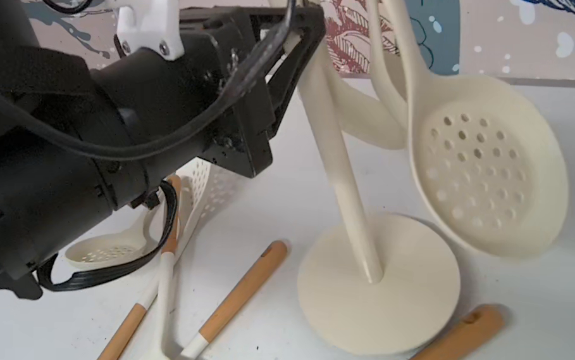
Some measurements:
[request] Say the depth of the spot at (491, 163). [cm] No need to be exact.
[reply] 31 cm
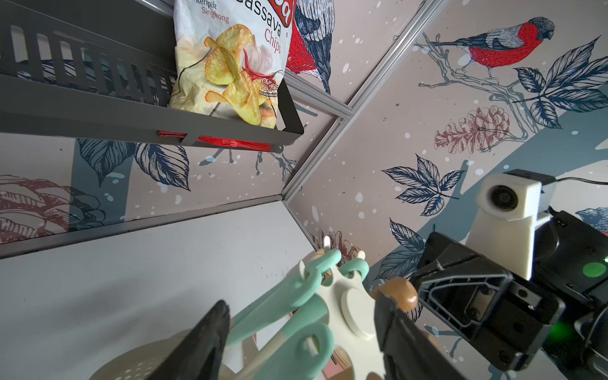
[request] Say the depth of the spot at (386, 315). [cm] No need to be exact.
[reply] 8 cm
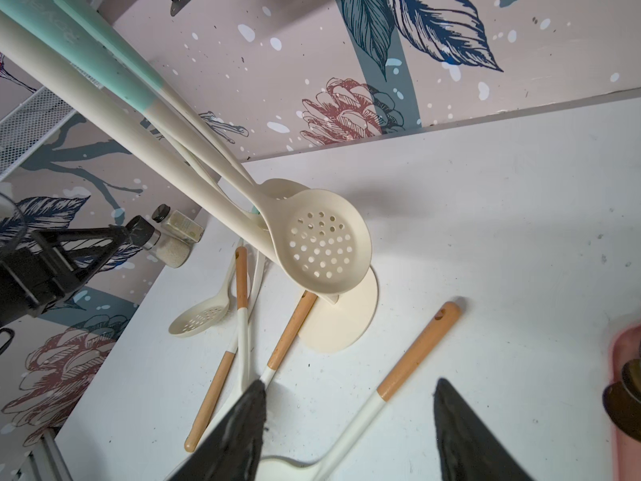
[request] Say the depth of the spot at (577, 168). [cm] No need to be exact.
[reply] 30 cm
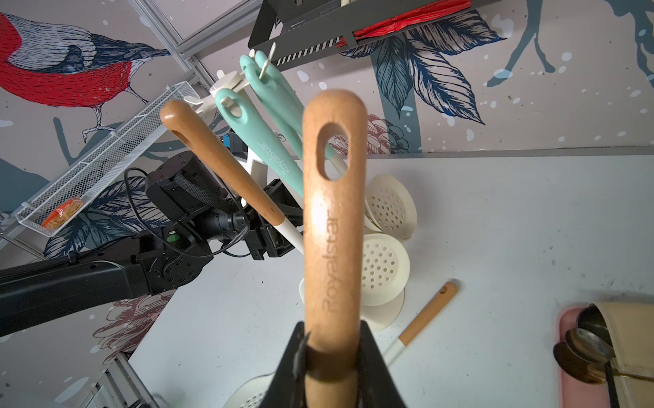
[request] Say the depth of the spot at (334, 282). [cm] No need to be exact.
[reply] 8 cm
